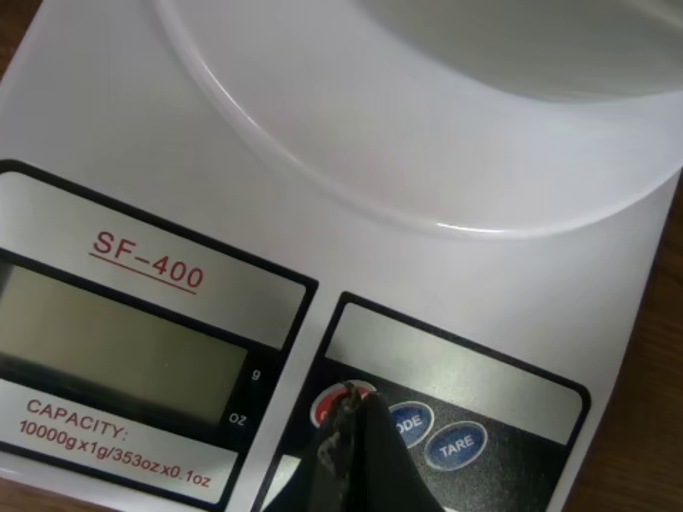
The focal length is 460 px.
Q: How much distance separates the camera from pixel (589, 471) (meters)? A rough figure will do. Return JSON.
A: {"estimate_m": 0.13}
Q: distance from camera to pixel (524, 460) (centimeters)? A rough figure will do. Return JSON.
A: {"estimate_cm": 11}
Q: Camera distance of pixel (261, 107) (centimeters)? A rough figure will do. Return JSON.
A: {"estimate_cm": 9}
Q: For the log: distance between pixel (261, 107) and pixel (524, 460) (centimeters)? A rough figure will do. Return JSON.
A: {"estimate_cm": 10}
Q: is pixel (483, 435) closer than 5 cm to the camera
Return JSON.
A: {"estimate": false}
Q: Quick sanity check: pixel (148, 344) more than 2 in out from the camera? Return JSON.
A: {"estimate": true}
